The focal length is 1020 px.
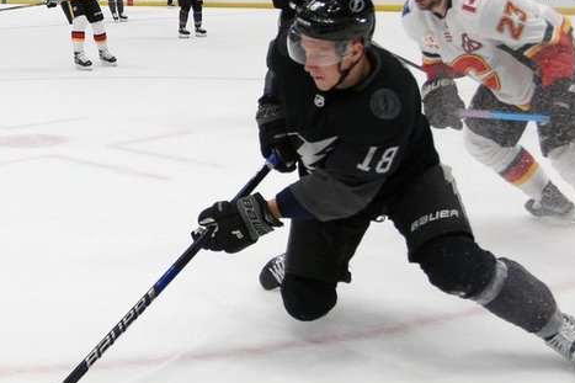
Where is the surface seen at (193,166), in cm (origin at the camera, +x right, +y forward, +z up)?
(-49, 527, 13)

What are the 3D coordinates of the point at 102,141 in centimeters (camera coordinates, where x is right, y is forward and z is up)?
(-109, 597, 30)

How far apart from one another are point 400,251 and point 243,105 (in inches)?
143

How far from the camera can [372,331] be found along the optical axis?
120 inches

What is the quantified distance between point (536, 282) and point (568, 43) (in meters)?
1.23

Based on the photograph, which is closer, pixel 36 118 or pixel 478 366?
pixel 478 366

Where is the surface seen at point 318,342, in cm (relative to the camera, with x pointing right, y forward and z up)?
(8, 295, -43)

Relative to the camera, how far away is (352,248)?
9.69ft

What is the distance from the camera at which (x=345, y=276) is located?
2.93m

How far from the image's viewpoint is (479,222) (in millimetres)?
4304

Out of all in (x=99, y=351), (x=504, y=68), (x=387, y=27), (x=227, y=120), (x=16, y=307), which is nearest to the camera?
(x=99, y=351)

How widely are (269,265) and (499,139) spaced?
116cm

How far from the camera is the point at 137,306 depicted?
2.56 m

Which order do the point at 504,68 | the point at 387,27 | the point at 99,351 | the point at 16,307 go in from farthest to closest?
the point at 387,27 → the point at 504,68 → the point at 16,307 → the point at 99,351

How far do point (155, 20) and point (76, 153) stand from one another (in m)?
11.4

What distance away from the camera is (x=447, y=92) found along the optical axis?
3881 millimetres

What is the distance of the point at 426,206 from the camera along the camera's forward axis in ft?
9.04

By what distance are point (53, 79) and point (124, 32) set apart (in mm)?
5442

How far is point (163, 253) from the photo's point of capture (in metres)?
3.81

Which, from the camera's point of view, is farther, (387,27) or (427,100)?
(387,27)

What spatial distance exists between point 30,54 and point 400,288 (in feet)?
27.8

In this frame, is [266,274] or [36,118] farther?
[36,118]

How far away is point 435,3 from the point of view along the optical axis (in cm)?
364
